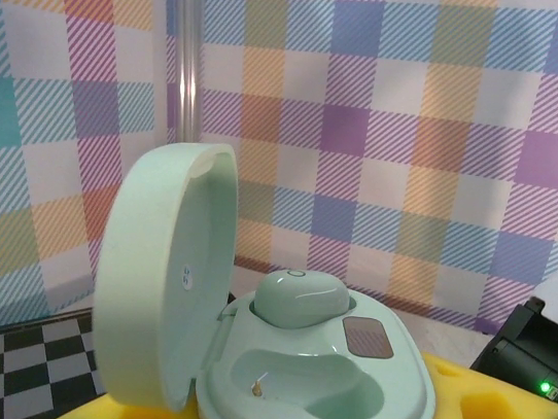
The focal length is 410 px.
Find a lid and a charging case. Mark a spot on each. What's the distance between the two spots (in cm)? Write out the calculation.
Lid: pixel (143, 307), depth ~ 5.0 cm
Charging case: pixel (335, 393), depth ~ 6.7 cm
Difference in the image plane ~ 3.0 cm
Depth difference = 6.7 - 5.0 = 1.7 cm
Straight-line distance = sqrt(difference in the image plane**2 + depth difference**2) = sqrt(3.0**2 + 1.7**2) = 3.4 cm
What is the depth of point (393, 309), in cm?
76.4
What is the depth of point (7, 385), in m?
0.43
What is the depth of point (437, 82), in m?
0.69
